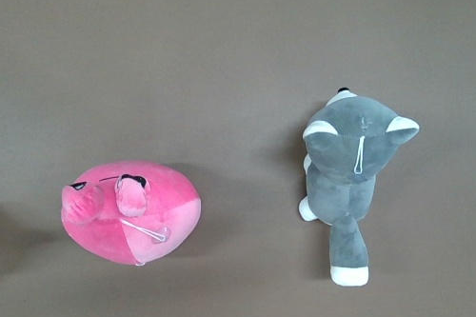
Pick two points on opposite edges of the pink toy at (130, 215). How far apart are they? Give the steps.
Real size ≈ 13.8 cm
Edge pixels: (128, 263), (133, 161)
Apparent size = sqrt((133 - 128)^2 + (263 - 161)^2) = 102 px
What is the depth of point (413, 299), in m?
0.626
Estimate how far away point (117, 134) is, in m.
0.585
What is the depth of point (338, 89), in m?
0.583
